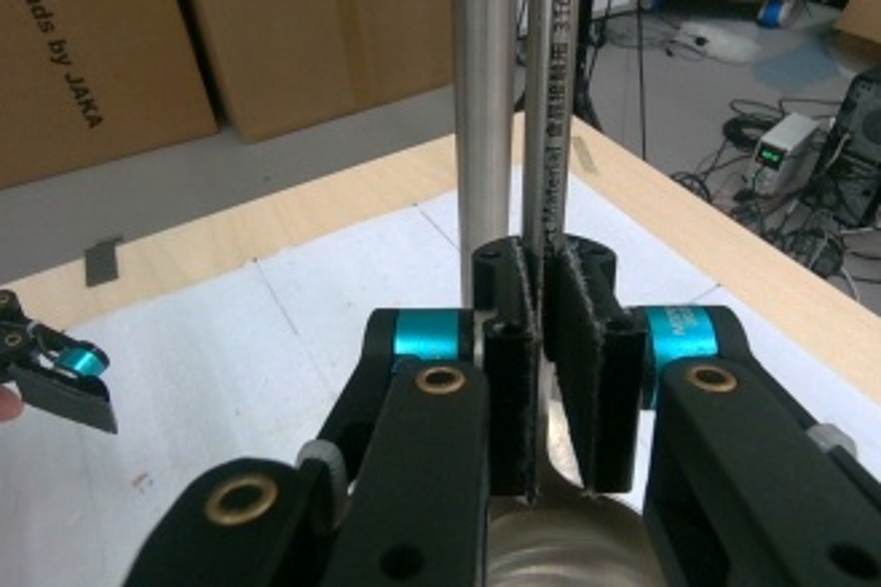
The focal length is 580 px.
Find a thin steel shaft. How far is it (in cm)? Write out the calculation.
Position in the image: (494, 79)
Endpoints: (456, 124), (510, 124)
Size in pixels = 510 - 456 = 54 px
Real size ≈ 1.9 cm
Distance from the camera = focal length * real size / size in pixels = 580 * 1.9 / 54 = 20.4 cm
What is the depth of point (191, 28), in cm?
162.8
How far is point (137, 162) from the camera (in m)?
1.66
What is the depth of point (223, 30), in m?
1.51
